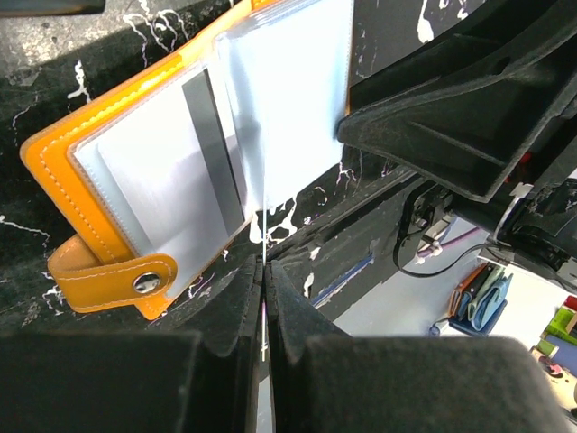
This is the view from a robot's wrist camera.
<question>Please compare the surface at (471, 151) and the surface at (368, 319) and say which is nearer to the camera.</question>
<answer>The surface at (471, 151) is closer to the camera.</answer>
<question>If I drew a straight line from the surface at (423, 216) to the surface at (368, 319), how long would it be?</question>
<answer>15.0 cm</answer>
<question>camera-to-surface at (279, 177) minus camera-to-surface at (191, 160)?</question>
<answer>Something like 4.7 cm.</answer>
<question>whats closer to the camera the surface at (346, 209) or the surface at (226, 263)</question>
<answer>the surface at (226, 263)</answer>
<question>how far is it the surface at (471, 151) to the surface at (346, 209)</question>
<answer>Just about 12.7 cm.</answer>
<question>Range to the surface at (423, 216)?</question>
<answer>Somewhere near 40.5 cm.</answer>
